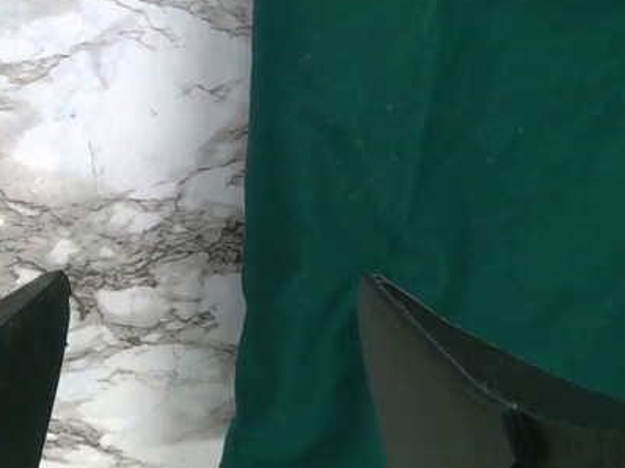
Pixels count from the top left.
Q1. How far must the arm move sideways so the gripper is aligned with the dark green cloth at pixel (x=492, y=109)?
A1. 13.9 cm to the right.

